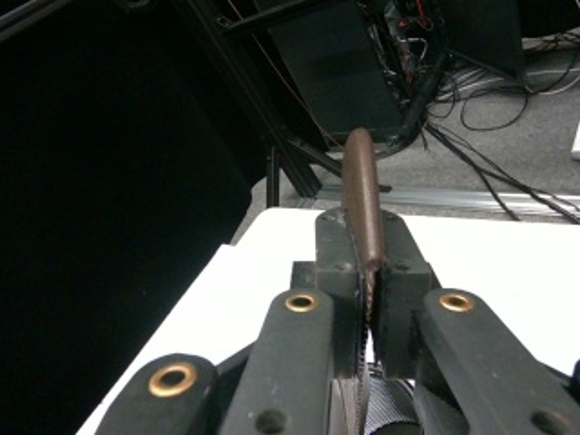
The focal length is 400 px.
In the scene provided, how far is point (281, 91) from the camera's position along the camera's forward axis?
1.459 m

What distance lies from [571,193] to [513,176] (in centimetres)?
18.5

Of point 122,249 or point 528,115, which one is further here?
point 528,115

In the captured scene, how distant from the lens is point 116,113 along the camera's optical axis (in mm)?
1204

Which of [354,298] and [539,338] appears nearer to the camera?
[354,298]

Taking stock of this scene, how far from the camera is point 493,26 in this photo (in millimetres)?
1420

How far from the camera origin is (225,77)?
4.356ft

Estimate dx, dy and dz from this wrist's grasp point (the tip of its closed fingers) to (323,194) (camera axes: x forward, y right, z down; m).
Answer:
(1.551, 0.127, -0.102)

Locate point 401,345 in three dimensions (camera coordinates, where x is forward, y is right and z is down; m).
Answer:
(0.082, 0.024, 0.027)

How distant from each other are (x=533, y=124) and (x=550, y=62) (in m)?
0.389

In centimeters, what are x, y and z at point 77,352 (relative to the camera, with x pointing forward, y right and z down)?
(115.7, -59.7, 38.1)

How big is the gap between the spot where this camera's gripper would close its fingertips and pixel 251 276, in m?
0.406

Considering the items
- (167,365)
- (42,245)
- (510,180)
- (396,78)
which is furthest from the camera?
(396,78)

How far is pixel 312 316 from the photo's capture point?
0.226ft

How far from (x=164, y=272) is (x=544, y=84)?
1570mm

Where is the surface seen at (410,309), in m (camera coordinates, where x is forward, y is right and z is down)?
(0.080, 0.025, 0.019)

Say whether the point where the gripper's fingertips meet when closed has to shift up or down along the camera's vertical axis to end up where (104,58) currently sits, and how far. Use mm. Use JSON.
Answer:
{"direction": "up", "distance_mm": 460}

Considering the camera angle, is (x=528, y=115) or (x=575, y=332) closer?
(x=575, y=332)

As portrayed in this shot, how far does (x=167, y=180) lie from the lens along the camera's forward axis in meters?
1.360

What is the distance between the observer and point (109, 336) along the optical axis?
48.32 inches

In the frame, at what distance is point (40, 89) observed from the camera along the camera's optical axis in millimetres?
1043

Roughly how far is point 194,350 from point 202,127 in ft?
3.705

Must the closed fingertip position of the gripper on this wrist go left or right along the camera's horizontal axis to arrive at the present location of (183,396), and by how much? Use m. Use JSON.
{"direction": "left", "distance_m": 0.033}

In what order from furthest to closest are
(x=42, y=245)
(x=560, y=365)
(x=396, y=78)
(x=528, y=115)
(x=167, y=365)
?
(x=396, y=78) → (x=528, y=115) → (x=42, y=245) → (x=560, y=365) → (x=167, y=365)

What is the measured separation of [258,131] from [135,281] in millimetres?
666

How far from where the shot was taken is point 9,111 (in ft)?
3.273

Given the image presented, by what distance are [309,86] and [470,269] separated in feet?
4.256
